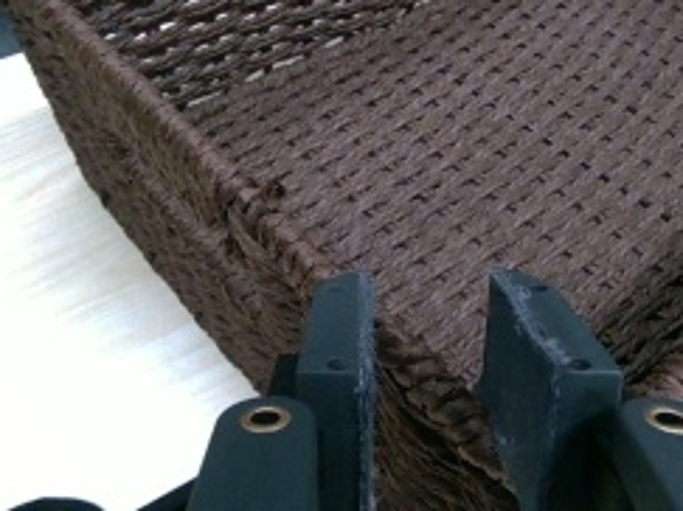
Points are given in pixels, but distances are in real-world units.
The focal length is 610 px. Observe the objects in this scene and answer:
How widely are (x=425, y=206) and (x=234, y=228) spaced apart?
0.461 ft

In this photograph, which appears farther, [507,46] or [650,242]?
[507,46]

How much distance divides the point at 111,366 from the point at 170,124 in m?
0.12

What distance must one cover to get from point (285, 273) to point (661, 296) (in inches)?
7.10

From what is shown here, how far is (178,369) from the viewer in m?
0.24

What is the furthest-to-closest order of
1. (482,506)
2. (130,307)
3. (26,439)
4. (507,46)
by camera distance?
(507,46)
(130,307)
(26,439)
(482,506)

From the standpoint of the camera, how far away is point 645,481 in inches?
2.46

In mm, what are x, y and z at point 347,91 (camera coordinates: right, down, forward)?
(4, -87, 329)

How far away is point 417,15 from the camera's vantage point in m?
0.37

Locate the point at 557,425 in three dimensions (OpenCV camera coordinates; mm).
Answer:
(27, 21, 74)

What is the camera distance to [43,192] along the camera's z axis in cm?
29.9

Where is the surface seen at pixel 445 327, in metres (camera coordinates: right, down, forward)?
(0.041, 0.028, 0.238)

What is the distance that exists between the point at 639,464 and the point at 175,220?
0.17m

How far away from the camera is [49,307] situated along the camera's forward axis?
26.0cm

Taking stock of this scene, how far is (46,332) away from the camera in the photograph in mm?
252

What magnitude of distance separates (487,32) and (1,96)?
0.27m

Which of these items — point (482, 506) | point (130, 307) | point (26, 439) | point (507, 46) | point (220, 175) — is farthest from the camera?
point (507, 46)

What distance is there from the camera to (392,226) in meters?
0.27

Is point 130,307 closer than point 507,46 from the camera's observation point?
Yes

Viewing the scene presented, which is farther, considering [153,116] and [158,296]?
[158,296]

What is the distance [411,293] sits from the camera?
0.25 metres

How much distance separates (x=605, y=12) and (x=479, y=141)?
142 millimetres

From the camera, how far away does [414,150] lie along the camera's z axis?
30.0cm
